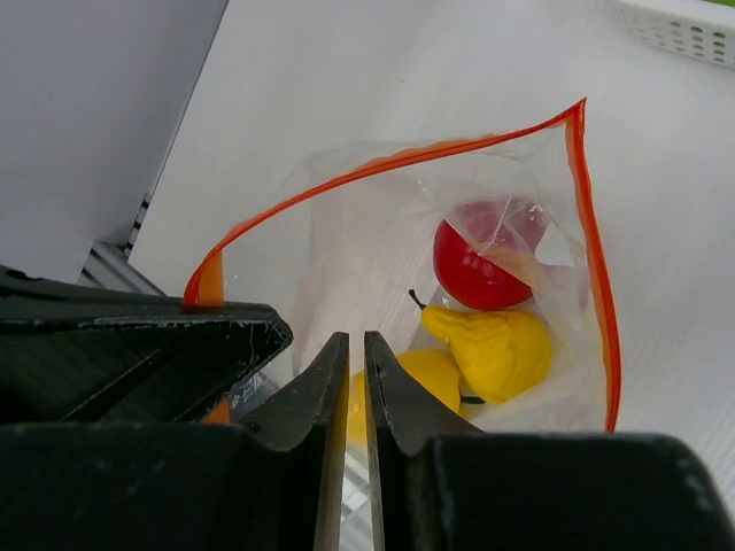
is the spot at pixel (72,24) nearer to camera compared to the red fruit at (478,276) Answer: no
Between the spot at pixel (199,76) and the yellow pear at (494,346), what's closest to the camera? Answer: yellow pear at (494,346)
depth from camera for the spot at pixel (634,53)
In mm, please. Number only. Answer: 305
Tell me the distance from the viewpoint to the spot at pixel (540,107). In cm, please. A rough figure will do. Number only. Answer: 33
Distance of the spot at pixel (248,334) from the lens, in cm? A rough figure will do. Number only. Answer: 14
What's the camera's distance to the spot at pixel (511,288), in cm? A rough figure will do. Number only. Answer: 29
